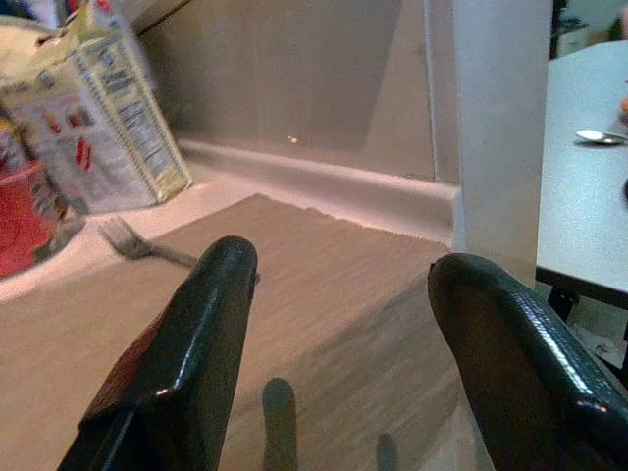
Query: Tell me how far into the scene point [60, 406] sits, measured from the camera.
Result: That's 7.6 in.
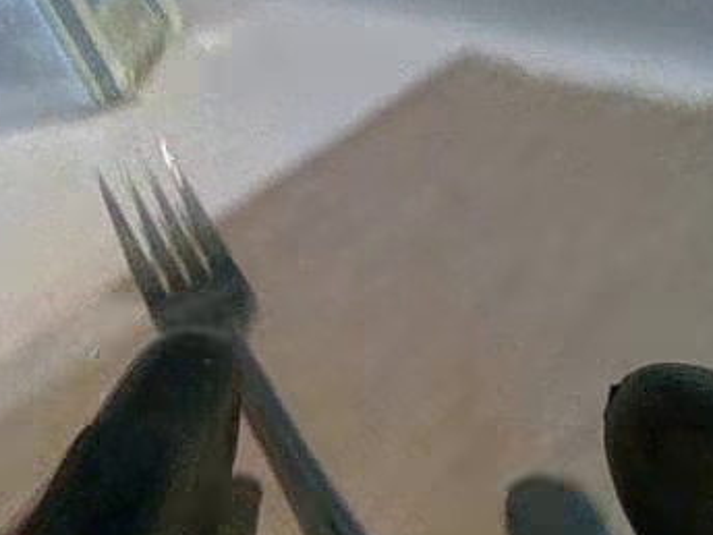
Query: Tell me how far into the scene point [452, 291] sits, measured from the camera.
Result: That's 7.7 in.
